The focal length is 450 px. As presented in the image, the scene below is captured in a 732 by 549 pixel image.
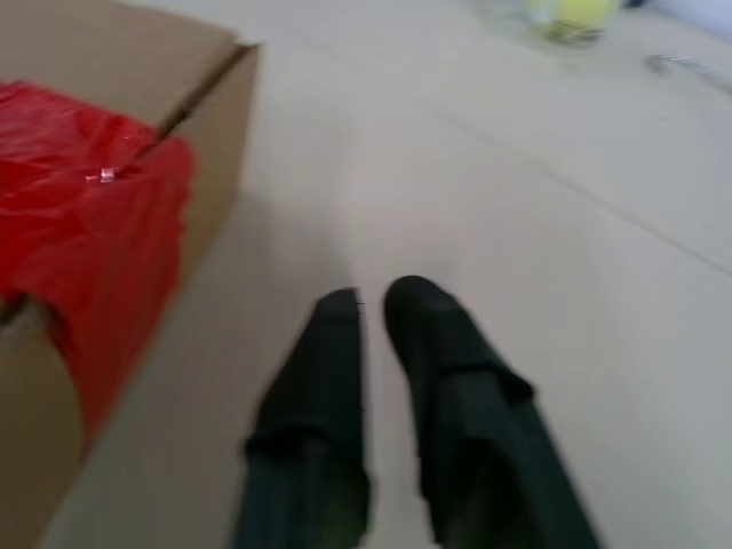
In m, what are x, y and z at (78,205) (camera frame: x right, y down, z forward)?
(-0.050, -0.012, 0.079)

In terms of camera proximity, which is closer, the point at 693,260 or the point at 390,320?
the point at 390,320

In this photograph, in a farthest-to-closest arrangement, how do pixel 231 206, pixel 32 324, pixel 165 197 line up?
pixel 231 206
pixel 165 197
pixel 32 324

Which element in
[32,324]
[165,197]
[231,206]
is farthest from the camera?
[231,206]

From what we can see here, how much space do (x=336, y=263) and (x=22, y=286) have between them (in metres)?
0.11

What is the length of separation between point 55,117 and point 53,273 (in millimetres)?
43

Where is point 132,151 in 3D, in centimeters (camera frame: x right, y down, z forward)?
(-4.7, -2.5, 9.2)

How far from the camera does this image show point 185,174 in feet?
0.35

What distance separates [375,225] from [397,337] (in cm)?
9.8

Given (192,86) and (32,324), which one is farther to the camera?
(192,86)

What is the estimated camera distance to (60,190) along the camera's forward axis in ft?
0.26

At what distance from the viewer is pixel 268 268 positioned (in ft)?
0.51

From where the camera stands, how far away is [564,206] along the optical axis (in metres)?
0.22

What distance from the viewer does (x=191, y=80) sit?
11.4 centimetres

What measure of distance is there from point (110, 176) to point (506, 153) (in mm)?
202

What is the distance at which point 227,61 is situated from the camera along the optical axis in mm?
125

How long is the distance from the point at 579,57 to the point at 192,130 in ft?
1.11

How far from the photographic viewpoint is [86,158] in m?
0.09

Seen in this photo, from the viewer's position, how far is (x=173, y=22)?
128mm

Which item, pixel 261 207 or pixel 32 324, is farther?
pixel 261 207

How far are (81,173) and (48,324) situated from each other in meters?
0.03

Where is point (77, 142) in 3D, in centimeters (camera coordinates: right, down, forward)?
(-5.7, -2.6, 8.9)

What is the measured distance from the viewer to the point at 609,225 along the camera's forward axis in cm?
21.8
